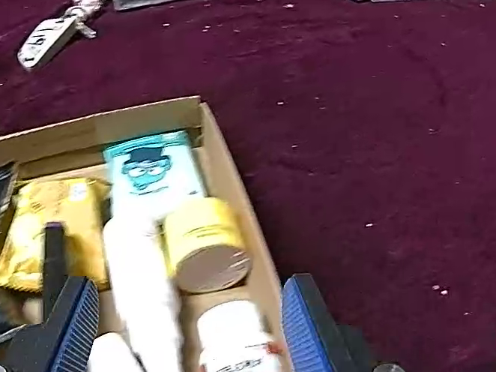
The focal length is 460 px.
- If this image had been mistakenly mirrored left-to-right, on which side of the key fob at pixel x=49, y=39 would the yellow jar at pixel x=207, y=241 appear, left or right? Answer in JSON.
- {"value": "left"}
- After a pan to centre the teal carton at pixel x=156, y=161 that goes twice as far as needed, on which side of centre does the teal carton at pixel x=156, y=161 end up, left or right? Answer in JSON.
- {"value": "right"}
